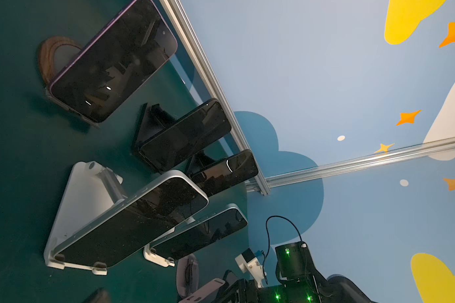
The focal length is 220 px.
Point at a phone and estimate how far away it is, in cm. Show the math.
Position in the image: (134, 45)
Edges: (69, 110), (162, 17)
Span in the image = √((162 - 69)² + (110 - 17)²) = 132 px
Actual span ≈ 14.3 cm
Distance from the camera = focal length × actual span / span in the image = 220 × 14.3 / 132 = 23.8 cm
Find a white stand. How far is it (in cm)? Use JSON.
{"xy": [95, 190], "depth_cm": 26.5}
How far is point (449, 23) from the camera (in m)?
0.473
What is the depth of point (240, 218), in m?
0.328
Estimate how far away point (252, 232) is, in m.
0.884
